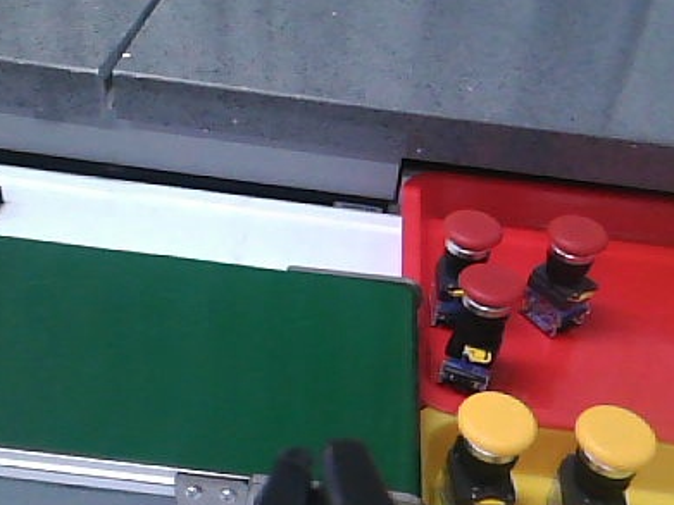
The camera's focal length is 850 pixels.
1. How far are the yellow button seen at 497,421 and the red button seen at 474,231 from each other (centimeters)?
It's about 15.6 cm.
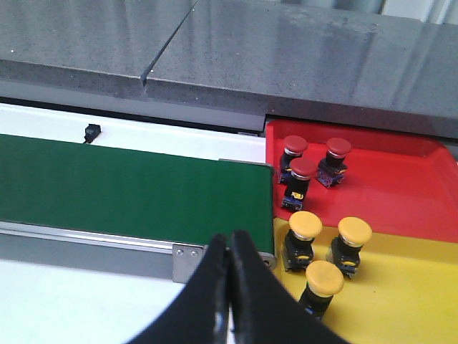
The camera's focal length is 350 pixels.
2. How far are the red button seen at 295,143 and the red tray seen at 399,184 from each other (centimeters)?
It's about 20.5 cm.
